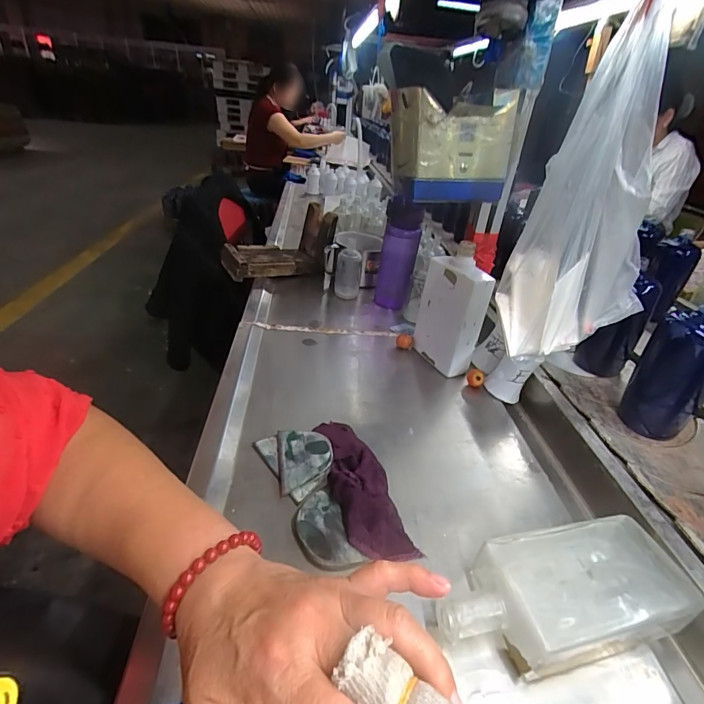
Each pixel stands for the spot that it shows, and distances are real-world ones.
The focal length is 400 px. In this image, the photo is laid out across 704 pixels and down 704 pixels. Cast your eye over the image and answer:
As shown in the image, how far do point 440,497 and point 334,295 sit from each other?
0.51 m

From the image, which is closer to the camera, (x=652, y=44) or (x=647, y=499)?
(x=652, y=44)

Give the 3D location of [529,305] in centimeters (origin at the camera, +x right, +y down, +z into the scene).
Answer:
(19.4, -5.1, 42.7)

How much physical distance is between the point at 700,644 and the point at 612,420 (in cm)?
27.2

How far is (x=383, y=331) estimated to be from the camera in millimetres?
756

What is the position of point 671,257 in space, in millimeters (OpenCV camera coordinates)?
(661, -196, 796)

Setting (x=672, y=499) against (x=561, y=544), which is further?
(x=672, y=499)

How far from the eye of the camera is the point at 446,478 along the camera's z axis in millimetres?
476

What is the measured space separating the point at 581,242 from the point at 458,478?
0.973 ft

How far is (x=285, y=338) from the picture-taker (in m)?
0.70

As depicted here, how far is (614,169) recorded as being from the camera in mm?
370

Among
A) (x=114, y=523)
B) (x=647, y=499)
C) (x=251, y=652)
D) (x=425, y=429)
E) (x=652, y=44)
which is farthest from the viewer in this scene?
(x=425, y=429)

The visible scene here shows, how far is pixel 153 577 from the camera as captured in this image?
0.778ft

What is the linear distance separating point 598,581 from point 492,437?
0.23 m

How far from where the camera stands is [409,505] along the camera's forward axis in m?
0.45

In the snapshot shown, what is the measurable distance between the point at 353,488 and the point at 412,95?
0.48 m

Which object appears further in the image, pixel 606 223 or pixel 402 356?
pixel 402 356

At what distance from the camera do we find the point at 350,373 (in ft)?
2.09

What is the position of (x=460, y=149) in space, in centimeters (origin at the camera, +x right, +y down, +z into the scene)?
(14.6, -27.3, 52.0)

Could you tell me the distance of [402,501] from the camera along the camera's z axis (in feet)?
1.48

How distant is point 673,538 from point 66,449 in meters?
0.54

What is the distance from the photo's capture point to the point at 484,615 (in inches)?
12.67

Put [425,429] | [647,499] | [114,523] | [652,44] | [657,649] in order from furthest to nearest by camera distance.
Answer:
[425,429]
[647,499]
[657,649]
[652,44]
[114,523]
